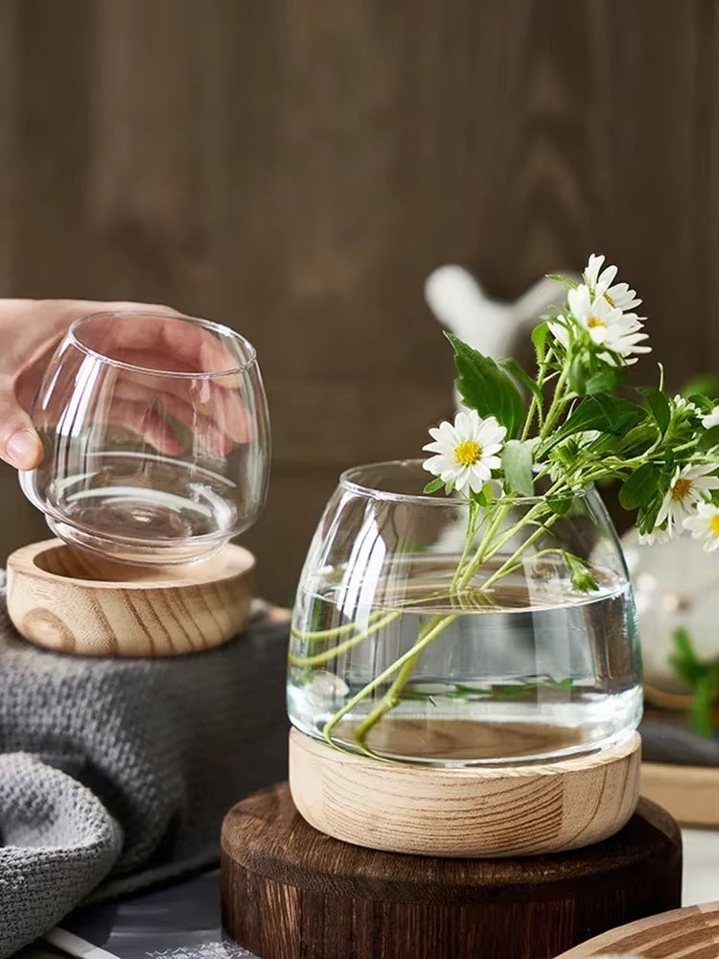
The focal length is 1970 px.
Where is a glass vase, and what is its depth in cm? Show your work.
Pixel: (463, 627)
Edge pixels: (296, 601), (638, 650)
Span in pixels = √((638 − 296)² + (650 − 601)²) = 345 px
True span ≈ 14.5 cm
Depth = focal length × true span / span in pixels = 1970 × 14.5 / 345 = 82.8 cm
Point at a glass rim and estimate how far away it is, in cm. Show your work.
Pixel: (432, 497)
Edge pixels: (338, 479), (586, 497)
Span in pixels = √((586 − 338)² + (497 − 479)²) = 249 px
True span ≈ 10.5 cm
Depth = focal length × true span / span in pixels = 1970 × 10.5 / 249 = 83.1 cm
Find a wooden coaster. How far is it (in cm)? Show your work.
Pixel: (465, 802)
Edge pixels: (292, 796), (635, 805)
Span in pixels = √((635 − 292)² + (805 − 796)²) = 343 px
True span ≈ 14.3 cm
Depth = focal length × true span / span in pixels = 1970 × 14.3 / 343 = 82.1 cm
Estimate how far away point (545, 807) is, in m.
0.823
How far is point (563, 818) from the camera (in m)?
0.827
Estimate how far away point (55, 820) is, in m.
0.911
